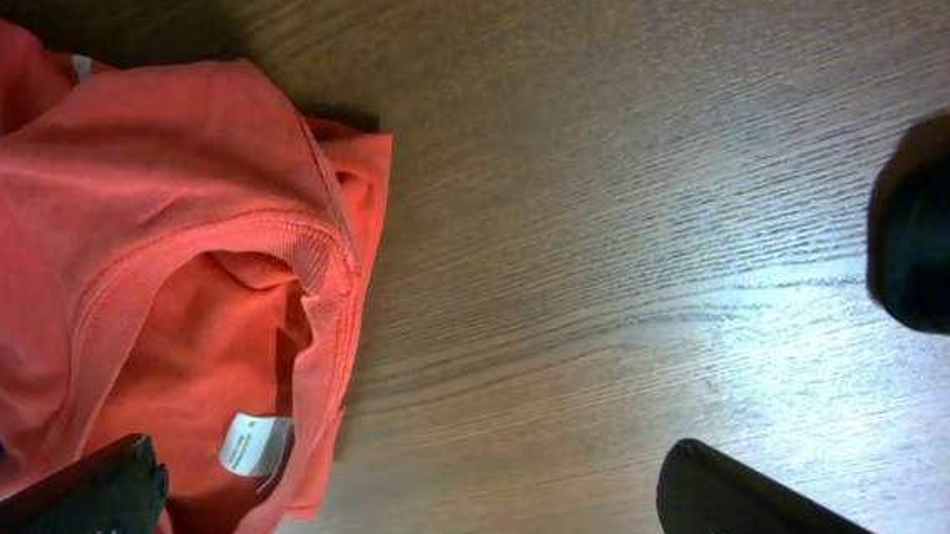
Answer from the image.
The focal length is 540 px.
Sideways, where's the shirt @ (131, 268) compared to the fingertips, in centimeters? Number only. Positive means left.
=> 9.0
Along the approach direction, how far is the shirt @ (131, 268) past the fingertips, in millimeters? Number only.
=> 85
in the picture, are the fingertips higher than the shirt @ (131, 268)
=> no
